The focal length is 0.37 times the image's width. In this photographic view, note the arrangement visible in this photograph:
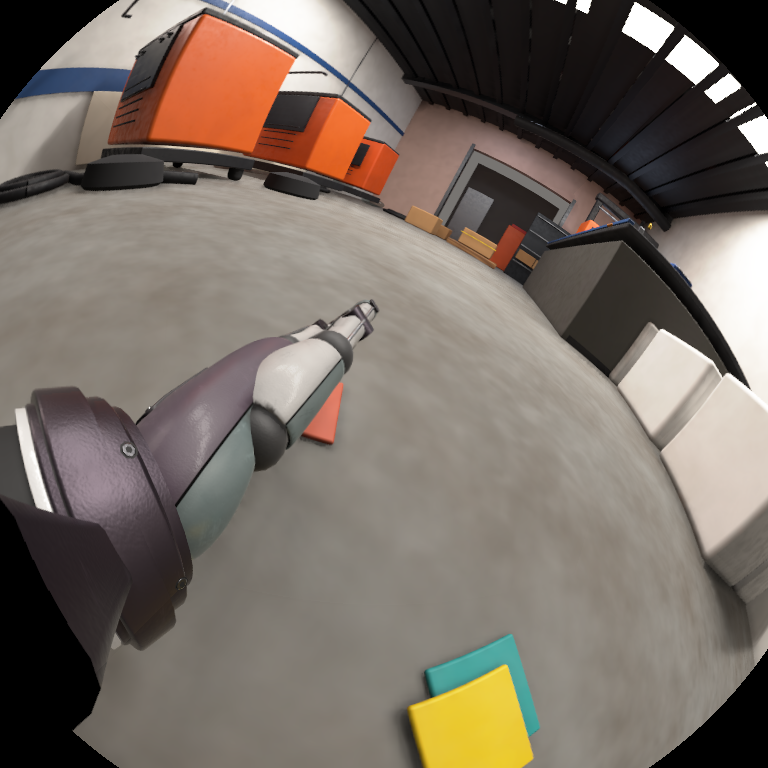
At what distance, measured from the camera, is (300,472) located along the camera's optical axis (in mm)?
191

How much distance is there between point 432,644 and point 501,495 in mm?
169

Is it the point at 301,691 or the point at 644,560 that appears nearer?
the point at 301,691

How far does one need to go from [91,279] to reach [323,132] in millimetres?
2667

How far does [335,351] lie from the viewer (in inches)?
4.41

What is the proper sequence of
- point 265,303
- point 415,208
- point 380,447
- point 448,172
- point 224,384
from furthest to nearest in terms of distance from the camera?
point 448,172, point 415,208, point 265,303, point 380,447, point 224,384

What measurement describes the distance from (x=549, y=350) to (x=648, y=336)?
107.0cm

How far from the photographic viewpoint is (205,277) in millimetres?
333

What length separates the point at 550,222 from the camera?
4.426 meters

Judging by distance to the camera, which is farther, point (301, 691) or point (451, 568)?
point (451, 568)

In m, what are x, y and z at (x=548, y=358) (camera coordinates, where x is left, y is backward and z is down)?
(-0.561, -0.844, -0.087)

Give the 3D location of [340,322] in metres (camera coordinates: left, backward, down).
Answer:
(0.023, -0.142, -0.032)

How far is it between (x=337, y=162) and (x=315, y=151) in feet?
1.331

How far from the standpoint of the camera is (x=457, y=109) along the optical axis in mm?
4098

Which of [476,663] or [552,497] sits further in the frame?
[552,497]

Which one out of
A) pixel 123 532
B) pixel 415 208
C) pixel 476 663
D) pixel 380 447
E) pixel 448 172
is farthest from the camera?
pixel 448 172

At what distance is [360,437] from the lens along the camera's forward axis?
0.797 feet

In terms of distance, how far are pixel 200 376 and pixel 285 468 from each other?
13.0 cm

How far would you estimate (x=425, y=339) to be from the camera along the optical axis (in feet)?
1.543

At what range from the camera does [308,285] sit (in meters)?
0.445

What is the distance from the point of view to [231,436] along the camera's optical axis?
64 mm

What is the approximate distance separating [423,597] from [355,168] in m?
4.260

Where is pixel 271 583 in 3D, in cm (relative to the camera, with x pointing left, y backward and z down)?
(6.4, -12.3, 11.4)
